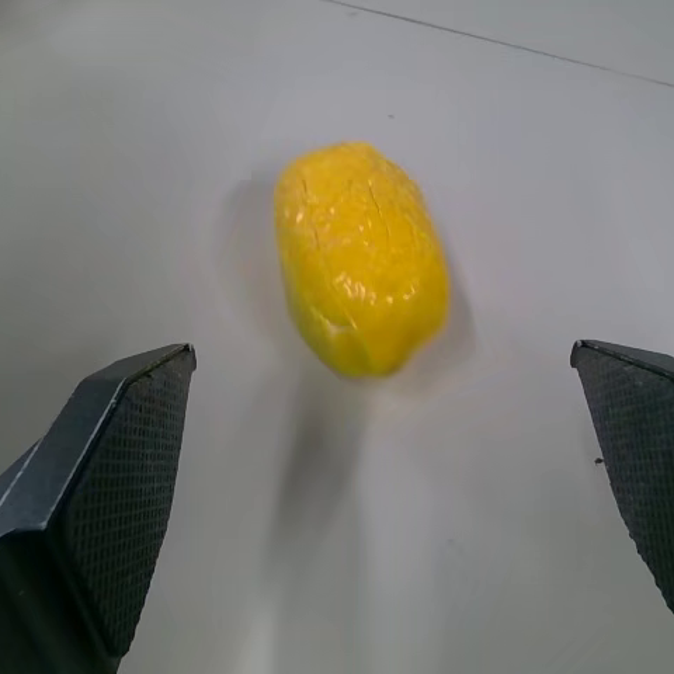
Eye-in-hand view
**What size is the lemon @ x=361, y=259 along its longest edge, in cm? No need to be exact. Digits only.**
7

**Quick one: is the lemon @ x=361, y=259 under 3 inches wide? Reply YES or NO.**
YES

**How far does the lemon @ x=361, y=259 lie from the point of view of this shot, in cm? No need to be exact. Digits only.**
14

